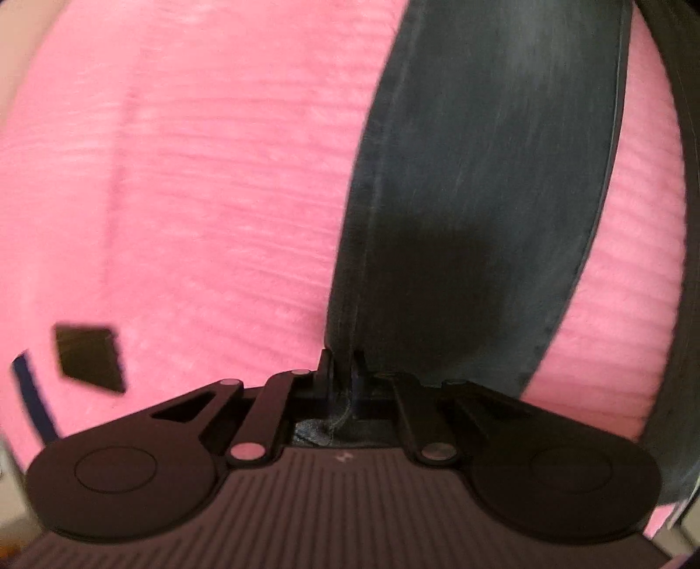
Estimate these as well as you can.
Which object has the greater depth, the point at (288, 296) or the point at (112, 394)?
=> point at (112, 394)
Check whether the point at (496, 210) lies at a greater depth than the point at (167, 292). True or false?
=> false
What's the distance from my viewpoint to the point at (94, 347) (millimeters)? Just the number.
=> 233
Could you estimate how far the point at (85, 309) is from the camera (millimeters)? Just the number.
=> 234
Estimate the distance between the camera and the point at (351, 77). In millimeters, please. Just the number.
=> 174
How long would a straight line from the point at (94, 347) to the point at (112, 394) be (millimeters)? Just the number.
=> 48
